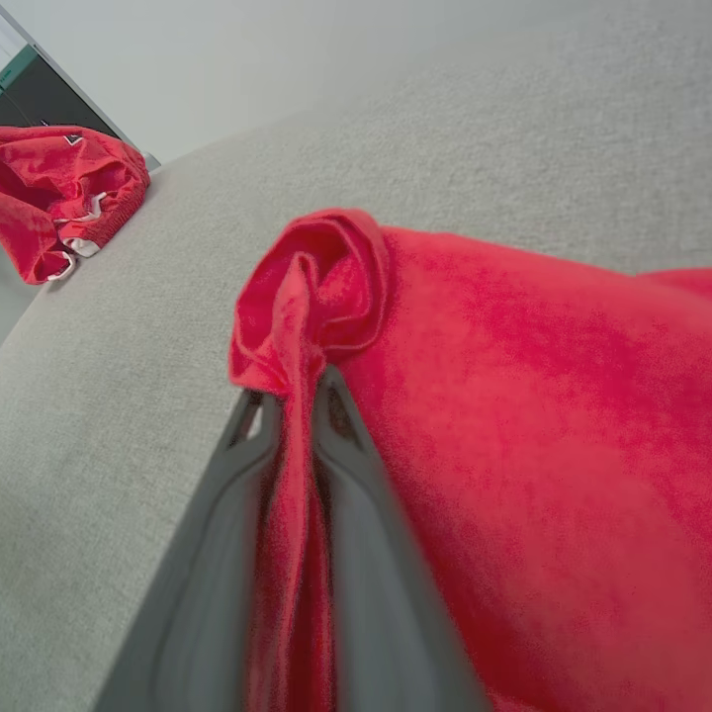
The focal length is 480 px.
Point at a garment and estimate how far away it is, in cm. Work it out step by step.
Position in the image: (59, 176)
Endpoints: (23, 128), (101, 246)
Apparent size = √((101 - 23)² + (246 - 128)²) = 141 px
Actual size ≈ 12.9 cm
Depth = focal length × actual size / apparent size = 480 × 12.9 / 141 = 43.9 cm
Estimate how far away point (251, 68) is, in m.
0.72
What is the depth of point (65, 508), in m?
0.25
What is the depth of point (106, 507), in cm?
23.1
